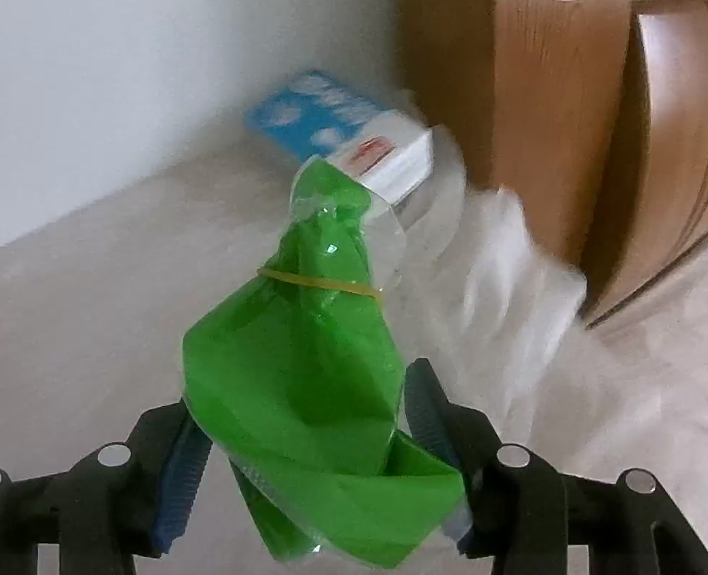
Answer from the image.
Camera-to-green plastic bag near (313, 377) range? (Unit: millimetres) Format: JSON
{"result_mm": 89}
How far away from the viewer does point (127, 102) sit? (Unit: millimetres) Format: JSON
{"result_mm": 237}
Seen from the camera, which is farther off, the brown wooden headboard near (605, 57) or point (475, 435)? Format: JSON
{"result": "brown wooden headboard near (605, 57)"}
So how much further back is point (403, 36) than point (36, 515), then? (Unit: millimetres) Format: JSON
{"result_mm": 201}
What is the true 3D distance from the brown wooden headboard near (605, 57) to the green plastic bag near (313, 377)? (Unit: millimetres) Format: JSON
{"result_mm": 273}
